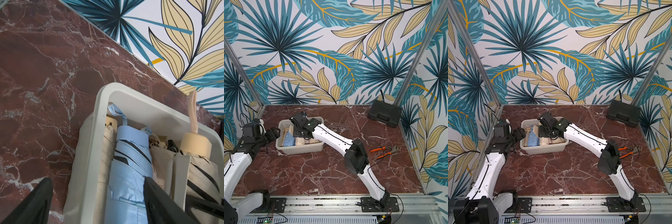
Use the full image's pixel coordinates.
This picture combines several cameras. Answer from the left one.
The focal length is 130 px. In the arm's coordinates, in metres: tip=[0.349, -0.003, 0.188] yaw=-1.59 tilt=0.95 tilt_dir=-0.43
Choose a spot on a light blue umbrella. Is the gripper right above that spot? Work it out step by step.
Light blue umbrella: at (129, 164)
Spot straight below the gripper: (80, 178)
Offset right in the image ≈ 0.070 m
Offset up in the image ≈ 0.011 m
Image right, in the arm's axes = (cos(yaw), sin(yaw)) = (cos(-1.59), sin(-1.59)) = (-0.019, -1.000)
Image up, in the arm's axes = (-sin(yaw), cos(yaw)) = (1.000, -0.019)
Move = offset right · image right + offset up · image up = 0.070 · (-0.019, -1.000) + 0.011 · (1.000, -0.019) = (0.010, -0.070) m
New position = tip + move = (0.349, -0.003) + (0.010, -0.070) = (0.359, -0.073) m
Distance to move = √(0.010² + (-0.070)²) = 0.071 m
Lined up (within 0.02 m)? 0.071 ≥ 0.02, so no
